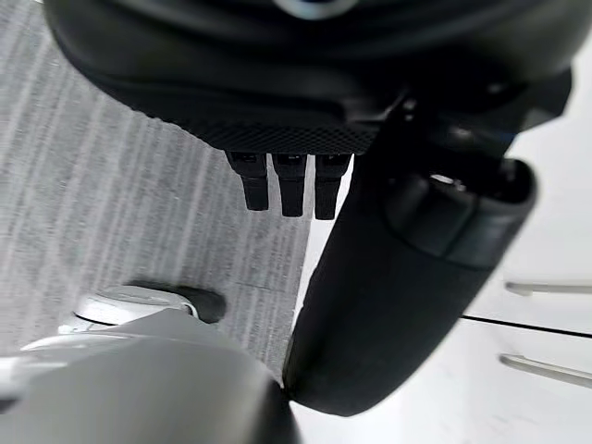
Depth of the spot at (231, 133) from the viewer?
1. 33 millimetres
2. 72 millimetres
2.
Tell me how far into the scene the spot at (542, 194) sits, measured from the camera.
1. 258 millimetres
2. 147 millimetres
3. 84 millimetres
1.
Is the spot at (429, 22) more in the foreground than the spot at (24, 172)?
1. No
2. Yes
2.
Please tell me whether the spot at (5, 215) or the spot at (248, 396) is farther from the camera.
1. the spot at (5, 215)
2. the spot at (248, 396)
1.
